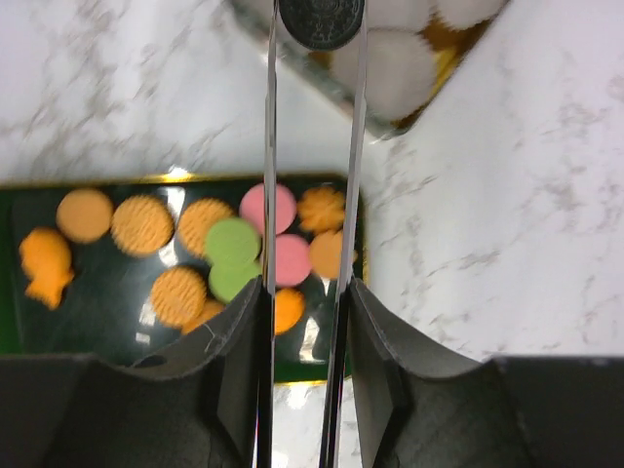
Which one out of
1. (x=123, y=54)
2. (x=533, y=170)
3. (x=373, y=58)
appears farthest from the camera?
(x=533, y=170)

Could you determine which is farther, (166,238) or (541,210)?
(541,210)

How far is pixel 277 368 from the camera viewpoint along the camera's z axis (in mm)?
343

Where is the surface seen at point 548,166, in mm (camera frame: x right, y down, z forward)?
(213, -62, 338)

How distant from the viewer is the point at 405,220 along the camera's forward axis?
0.338m

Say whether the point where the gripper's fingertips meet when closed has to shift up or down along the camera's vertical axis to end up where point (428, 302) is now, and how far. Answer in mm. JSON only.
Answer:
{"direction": "down", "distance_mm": 41}

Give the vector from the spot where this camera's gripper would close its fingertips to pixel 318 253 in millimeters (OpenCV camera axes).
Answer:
(9, -5, 168)

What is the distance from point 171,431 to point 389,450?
0.136 feet

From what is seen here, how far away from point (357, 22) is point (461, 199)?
190 mm

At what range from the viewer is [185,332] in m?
0.328

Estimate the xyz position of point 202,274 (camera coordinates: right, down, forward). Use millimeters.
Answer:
(-93, 34, 330)

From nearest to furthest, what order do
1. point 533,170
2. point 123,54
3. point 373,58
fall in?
1. point 373,58
2. point 123,54
3. point 533,170

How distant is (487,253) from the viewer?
0.346 metres

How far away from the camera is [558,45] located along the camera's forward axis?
325 mm

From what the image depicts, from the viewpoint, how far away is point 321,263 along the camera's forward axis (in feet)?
1.044

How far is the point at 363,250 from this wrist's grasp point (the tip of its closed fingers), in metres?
0.173

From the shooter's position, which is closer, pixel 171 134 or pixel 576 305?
pixel 171 134

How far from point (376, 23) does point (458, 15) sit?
62mm

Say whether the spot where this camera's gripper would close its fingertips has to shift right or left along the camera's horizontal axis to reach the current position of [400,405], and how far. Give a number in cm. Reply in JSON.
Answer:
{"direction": "right", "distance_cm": 1.6}

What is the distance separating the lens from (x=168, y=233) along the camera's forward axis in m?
0.315

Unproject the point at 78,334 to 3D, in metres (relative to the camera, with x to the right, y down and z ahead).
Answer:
(-0.204, 0.088, 0.333)

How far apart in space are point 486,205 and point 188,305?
0.892ft

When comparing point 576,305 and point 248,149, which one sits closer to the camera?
point 248,149

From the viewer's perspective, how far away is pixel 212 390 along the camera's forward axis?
66 mm

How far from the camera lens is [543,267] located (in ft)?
1.150

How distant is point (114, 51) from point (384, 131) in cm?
23.0

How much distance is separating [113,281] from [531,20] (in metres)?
0.422
